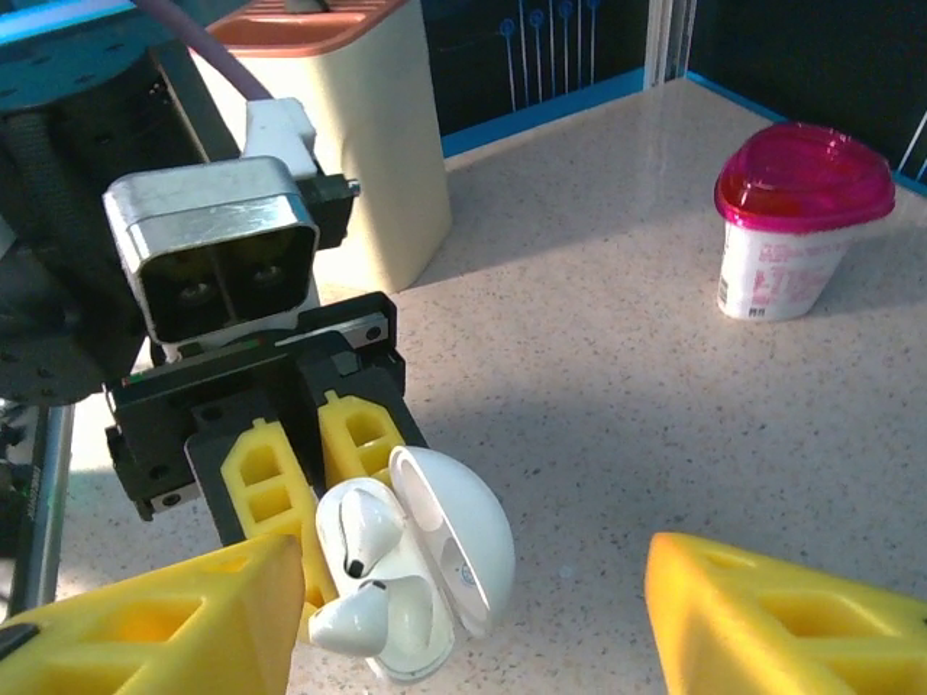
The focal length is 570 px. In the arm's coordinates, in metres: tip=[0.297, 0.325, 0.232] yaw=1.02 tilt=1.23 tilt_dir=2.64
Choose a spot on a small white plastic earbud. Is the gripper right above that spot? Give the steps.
Small white plastic earbud: at (349, 626)
Spot straight below the gripper: (494, 634)
Offset right in the image ~ -0.028 m
Offset up in the image ~ 0.000 m
Image right, in the arm's axes = (cos(yaw), sin(yaw)) = (cos(1.02), sin(1.02)) = (0.523, 0.852)
Image up, in the arm's axes = (-sin(yaw), cos(yaw)) = (-0.852, 0.523)
Move = offset right * image right + offset up * image up = -0.028 * (0.523, 0.852) + 0.000 * (-0.852, 0.523) = (-0.015, -0.024) m
Target = tip + move = (0.297, 0.325) + (-0.015, -0.024) = (0.282, 0.301) m
Length of the move = sqrt((-0.015)**2 + (-0.024)**2) = 0.028 m
Lined up (within 0.02 m)? 0.028 >= 0.02, so no
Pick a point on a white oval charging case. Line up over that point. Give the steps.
White oval charging case: at (449, 568)
Spot straight below the gripper: (494, 634)
Offset right in the image ~ -0.010 m
Offset up in the image ~ 0.016 m
Image right, in the arm's axes = (cos(yaw), sin(yaw)) = (cos(1.02), sin(1.02)) = (0.523, 0.852)
Image up, in the arm's axes = (-sin(yaw), cos(yaw)) = (-0.852, 0.523)
Move = offset right * image right + offset up * image up = -0.010 * (0.523, 0.852) + 0.016 * (-0.852, 0.523) = (-0.019, 0.000) m
Target = tip + move = (0.297, 0.325) + (-0.019, 0.000) = (0.278, 0.325) m
Length of the move = sqrt((-0.019)**2 + 0.000**2) = 0.019 m
Lined up already (within 0.02 m)? 0.019 < 0.02, so yes
